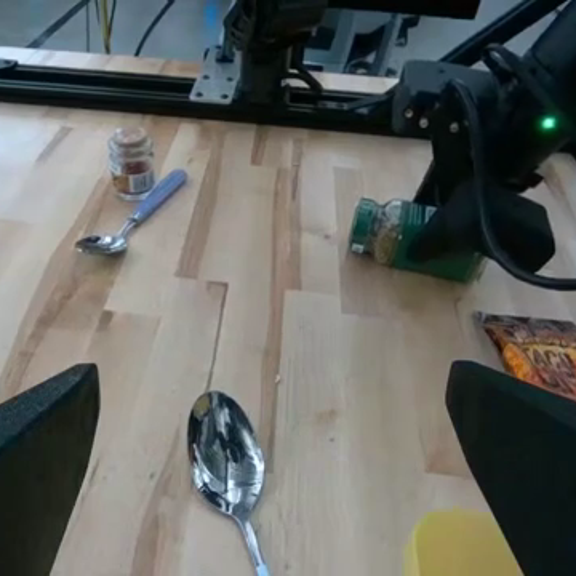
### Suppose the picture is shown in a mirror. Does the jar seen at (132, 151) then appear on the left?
no

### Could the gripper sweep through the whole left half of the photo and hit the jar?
yes

